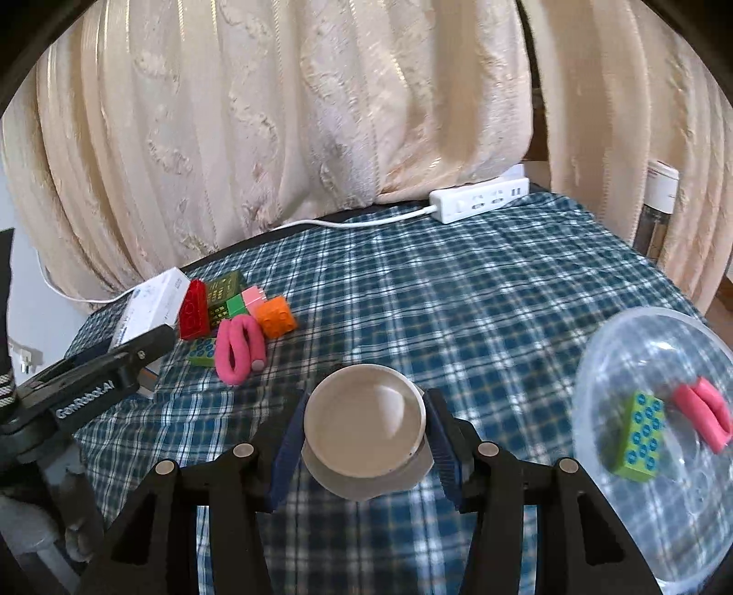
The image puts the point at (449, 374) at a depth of 19.9 cm.
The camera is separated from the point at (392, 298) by 27.8 cm.
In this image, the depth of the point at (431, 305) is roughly 26.0 cm.
